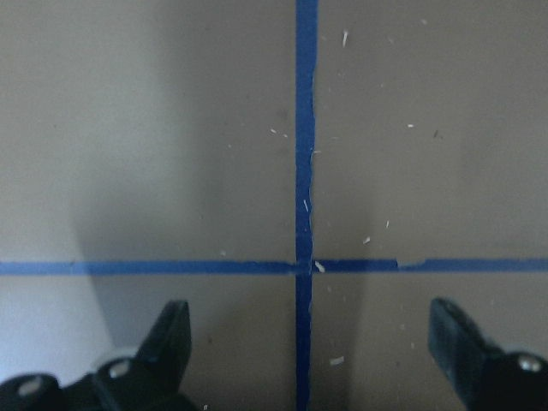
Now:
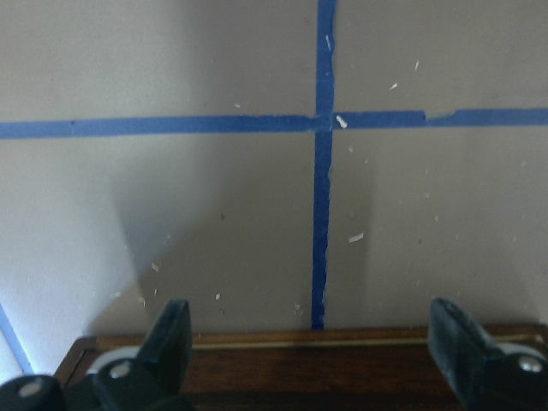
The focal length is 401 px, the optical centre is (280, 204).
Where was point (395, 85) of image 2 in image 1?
[368, 239]
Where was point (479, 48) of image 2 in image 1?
[444, 211]
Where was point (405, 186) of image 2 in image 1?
[381, 319]
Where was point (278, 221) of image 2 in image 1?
[263, 345]
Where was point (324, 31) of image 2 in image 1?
[302, 195]
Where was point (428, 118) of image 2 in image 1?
[400, 266]
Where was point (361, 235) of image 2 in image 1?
[342, 359]
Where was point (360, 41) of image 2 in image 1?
[335, 205]
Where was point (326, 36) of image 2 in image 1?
[304, 200]
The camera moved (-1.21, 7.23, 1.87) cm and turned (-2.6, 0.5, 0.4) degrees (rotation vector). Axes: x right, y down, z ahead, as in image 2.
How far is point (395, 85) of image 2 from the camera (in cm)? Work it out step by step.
Same point in image 1: (368, 239)
Lens distortion: small
Without the rotation = (368, 239) rotated by (2.6, -0.5, -0.4) degrees = (364, 220)
Shift in y = 220 − 85 = 135 px
Pixels from centre = 220 − 204 = 16 px
Depth = (focal length × move down − pixels from centre × move ahead) ÷ shift = (401 × 7.23 − 16 × 1.87) ÷ 135 = (2899.23 − 29.92) ÷ 135 = 2869.31 ÷ 135 = 21.3 cm
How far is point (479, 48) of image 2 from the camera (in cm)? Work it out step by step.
Same point in image 1: (444, 211)
Lens distortion: small
Without the rotation = (444, 211) rotated by (2.6, -0.5, -0.4) degrees = (440, 192)
Shift in y = 192 − 48 = 144 px
Pixels from centre = 192 − 204 = -12 px
Depth = (focal length × move down − pixels from centre × move ahead) ÷ shift = (401 × 7.23 − (-12) × 1.87) ÷ 144 = (2899.23 − (-22.44)) ÷ 144 = 2921.67 ÷ 144 = 20.3 cm
